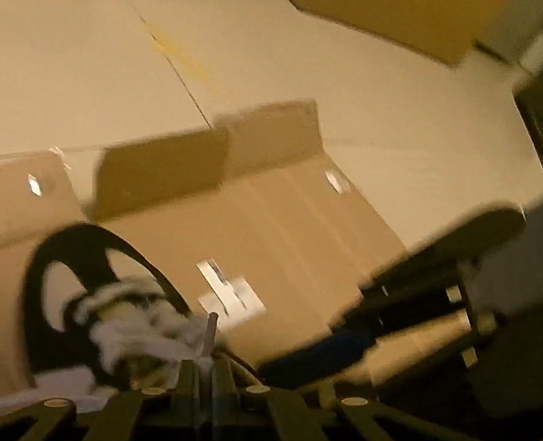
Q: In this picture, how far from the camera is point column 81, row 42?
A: 19.7 inches
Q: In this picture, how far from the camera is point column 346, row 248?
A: 17.3 inches
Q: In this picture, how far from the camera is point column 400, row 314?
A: 7.3 inches
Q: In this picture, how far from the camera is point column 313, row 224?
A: 17.4 inches
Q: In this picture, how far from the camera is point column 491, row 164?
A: 32.1 inches
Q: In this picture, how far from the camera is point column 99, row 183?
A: 11.6 inches
